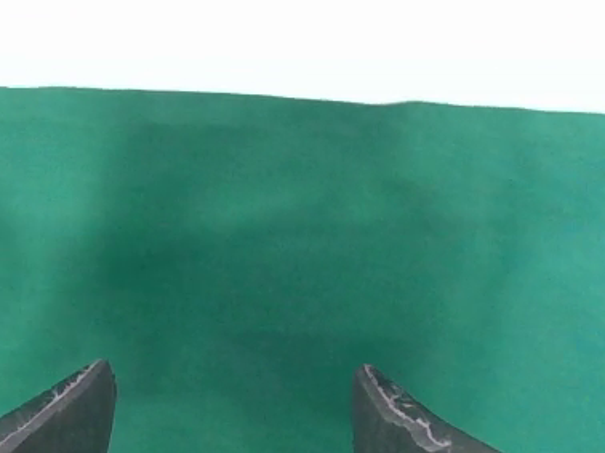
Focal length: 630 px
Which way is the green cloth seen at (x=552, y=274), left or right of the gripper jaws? right
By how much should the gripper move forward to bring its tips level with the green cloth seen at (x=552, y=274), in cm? 2.8 cm
